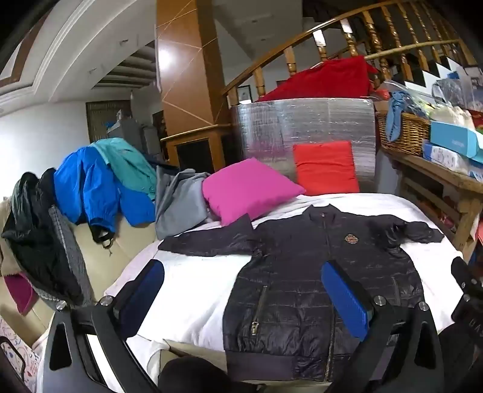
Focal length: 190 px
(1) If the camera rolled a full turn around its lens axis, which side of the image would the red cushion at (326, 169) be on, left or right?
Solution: Right.
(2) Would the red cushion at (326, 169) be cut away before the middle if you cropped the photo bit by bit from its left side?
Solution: No.
